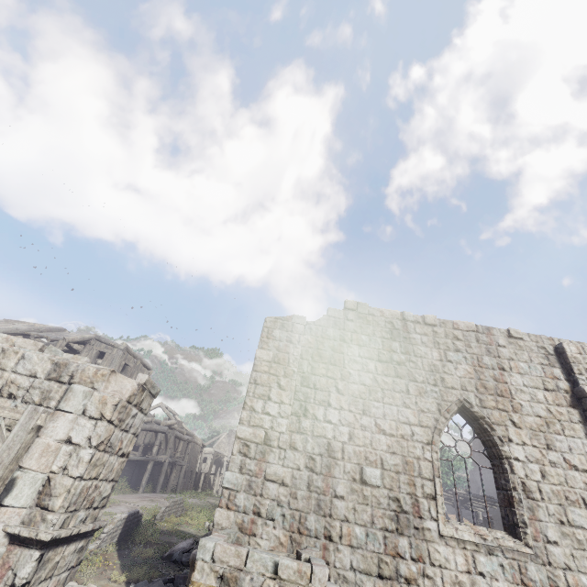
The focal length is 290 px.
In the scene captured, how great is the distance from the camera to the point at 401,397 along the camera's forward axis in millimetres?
8609

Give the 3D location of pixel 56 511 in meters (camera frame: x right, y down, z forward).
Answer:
(-5.09, 4.68, 6.30)

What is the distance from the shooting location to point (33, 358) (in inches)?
313

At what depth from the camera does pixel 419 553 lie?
21.9 feet

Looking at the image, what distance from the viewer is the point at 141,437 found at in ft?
88.6

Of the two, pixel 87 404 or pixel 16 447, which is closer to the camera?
pixel 16 447

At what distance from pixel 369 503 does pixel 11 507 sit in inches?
307

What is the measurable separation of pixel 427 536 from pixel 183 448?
34266 mm

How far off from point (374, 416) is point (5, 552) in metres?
8.56

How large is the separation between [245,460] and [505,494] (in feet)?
22.0

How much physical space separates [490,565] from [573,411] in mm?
4968

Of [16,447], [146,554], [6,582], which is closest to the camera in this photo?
[16,447]

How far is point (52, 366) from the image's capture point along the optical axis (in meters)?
7.90

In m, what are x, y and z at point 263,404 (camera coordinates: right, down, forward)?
(-0.81, 3.03, 7.99)

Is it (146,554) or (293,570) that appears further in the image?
(146,554)

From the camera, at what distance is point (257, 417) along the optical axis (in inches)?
307

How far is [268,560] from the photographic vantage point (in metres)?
4.55

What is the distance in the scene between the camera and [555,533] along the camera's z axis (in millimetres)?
6949

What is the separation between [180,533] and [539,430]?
51.1 feet

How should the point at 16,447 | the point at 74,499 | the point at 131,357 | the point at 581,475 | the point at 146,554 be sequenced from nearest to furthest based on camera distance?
the point at 16,447 < the point at 74,499 < the point at 581,475 < the point at 146,554 < the point at 131,357

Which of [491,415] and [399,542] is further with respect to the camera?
[491,415]

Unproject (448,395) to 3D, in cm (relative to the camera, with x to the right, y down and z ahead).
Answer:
(458, 303, 870)

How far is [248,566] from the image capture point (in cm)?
450
